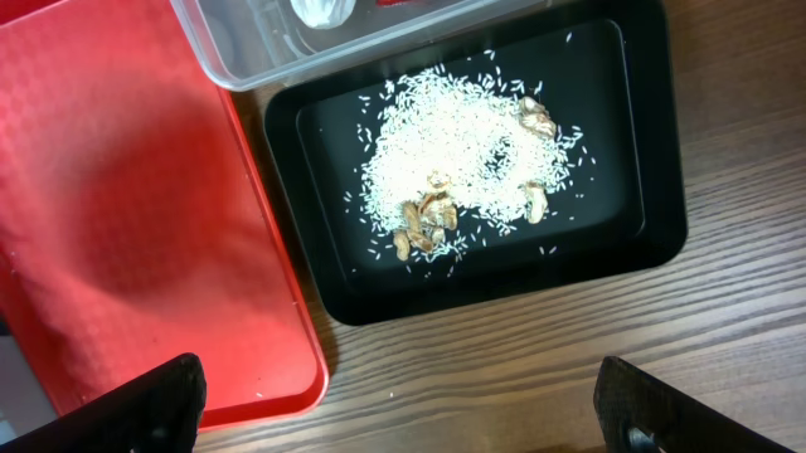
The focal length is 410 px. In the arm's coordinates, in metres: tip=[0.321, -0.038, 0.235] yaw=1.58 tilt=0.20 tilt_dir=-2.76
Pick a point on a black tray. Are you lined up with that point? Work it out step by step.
Black tray: pixel (602, 71)
Spot straight below the gripper: (422, 198)
Error right in the image ≈ 0.127 m
Error up in the image ≈ 0.095 m
Image right, in the arm's axes = (cos(yaw), sin(yaw)) = (cos(1.58), sin(1.58)) = (-0.009, 1.000)
Image up, in the arm's axes = (-sin(yaw), cos(yaw)) = (-1.000, -0.009)
Move = error right × image right + error up × image up = 0.127 × (-0.009, 1.000) + 0.095 × (-1.000, -0.009) = (-0.096, 0.126) m
Target = tip + move = (0.321, -0.038) + (-0.096, 0.126) = (0.225, 0.088) m
Distance to move = √((-0.096)² + 0.126²) = 0.158 m
Lined up (within 0.02 m)? 0.158 ≥ 0.02, so no
